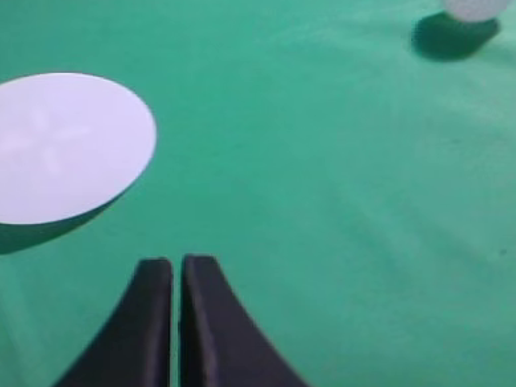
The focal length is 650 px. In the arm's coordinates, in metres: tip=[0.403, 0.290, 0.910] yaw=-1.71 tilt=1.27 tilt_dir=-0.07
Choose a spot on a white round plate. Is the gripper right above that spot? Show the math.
White round plate: at (44, 147)
Where the gripper would land: below the image
Offset right in the image ≈ -0.092 m
Offset up in the image ≈ 0.190 m
Image right, in the arm's axes = (cos(yaw), sin(yaw)) = (cos(-1.71), sin(-1.71)) = (-0.139, -0.990)
Image up, in the arm's axes = (-sin(yaw), cos(yaw)) = (0.990, -0.139)
Move = offset right × image right + offset up × image up = -0.092 × (-0.139, -0.990) + 0.190 × (0.990, -0.139) = (0.201, 0.065) m
Goal = tip + move = (0.403, 0.290) + (0.201, 0.065) = (0.604, 0.355) m
Length of the move = √(0.201² + 0.065²) = 0.211 m
Lined up (within 0.02 m)? 0.211 ≥ 0.02, so no
